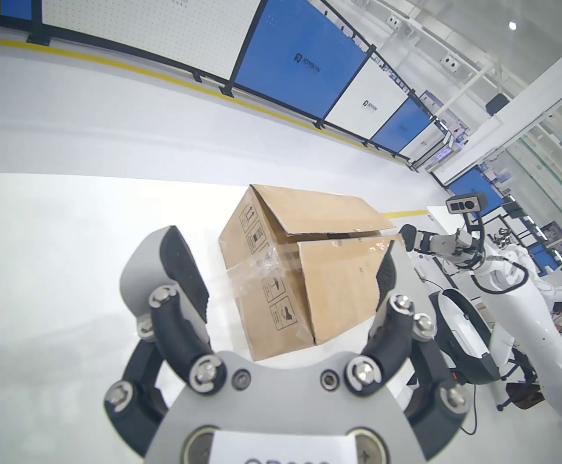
Would the box @ x=304, y=245 be farther from the viewpoint than the point at x=70, y=103? no
Estimate the real-world distance between the point at x=156, y=101 and the box @ x=304, y=245. (in m) 1.94 meters
Checking: how far is the point at x=482, y=40 from the point at x=176, y=70, in m? 6.44 meters
Give the depth of the point at x=482, y=40 relative to the camera. (in m) 4.03 meters
Camera distance of the point at x=485, y=51, in m? 4.10 meters
